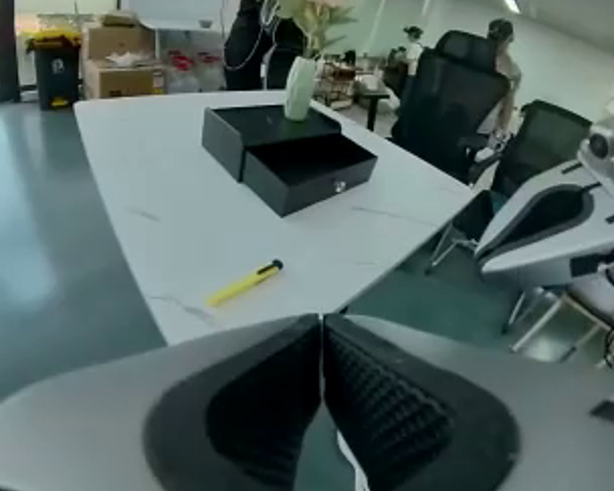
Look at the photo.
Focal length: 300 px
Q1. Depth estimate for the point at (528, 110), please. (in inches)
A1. 47.6 in.

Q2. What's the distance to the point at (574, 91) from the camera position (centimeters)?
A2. Approximately 341.2 cm.

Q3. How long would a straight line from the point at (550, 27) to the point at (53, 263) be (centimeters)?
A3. About 633.3 cm, straight-line.

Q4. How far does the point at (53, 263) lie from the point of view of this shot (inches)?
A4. I'd say 43.8 in.

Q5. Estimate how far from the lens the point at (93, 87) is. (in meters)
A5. It's about 1.681 m away.

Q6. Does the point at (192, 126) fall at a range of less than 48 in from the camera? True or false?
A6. True

